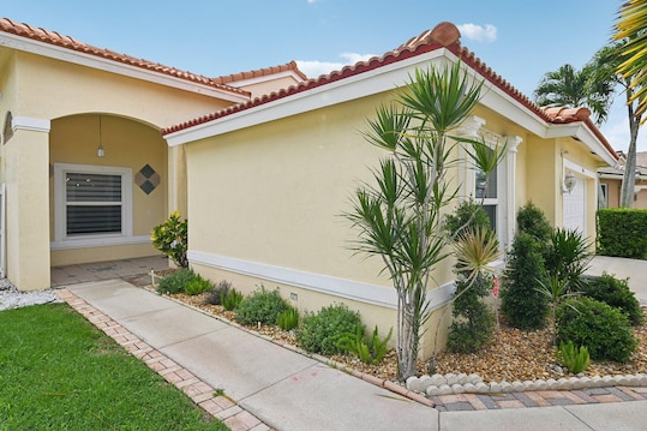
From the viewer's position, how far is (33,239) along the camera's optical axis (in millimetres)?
7691

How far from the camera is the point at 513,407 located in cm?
366

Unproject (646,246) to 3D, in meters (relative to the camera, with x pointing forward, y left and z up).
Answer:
(12.95, -11.67, -1.11)

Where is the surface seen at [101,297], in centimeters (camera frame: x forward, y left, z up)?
(749, 487, -178)

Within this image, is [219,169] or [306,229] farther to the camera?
[219,169]

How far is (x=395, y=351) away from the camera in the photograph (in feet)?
15.8

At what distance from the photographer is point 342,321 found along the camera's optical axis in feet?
16.5

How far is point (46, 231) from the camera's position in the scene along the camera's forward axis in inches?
309

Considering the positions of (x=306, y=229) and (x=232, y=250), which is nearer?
(x=306, y=229)

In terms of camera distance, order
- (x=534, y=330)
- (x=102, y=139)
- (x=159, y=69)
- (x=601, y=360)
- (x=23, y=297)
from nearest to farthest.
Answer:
1. (x=601, y=360)
2. (x=534, y=330)
3. (x=23, y=297)
4. (x=159, y=69)
5. (x=102, y=139)

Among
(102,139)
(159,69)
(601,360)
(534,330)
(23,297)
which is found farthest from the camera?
(102,139)

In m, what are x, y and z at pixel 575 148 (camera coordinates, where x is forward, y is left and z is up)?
(9.95, -7.10, 1.92)

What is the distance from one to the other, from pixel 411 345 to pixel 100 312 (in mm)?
5787

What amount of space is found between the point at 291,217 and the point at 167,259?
7.83 meters

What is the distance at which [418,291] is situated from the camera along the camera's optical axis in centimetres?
401

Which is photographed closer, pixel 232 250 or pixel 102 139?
pixel 232 250

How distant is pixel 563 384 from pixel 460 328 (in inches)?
47.9

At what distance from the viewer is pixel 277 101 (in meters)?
5.82

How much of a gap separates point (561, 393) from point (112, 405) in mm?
4852

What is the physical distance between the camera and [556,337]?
211 inches

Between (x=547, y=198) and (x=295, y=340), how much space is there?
20.8 ft

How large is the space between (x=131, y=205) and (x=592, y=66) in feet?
76.8

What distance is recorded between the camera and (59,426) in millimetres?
3210
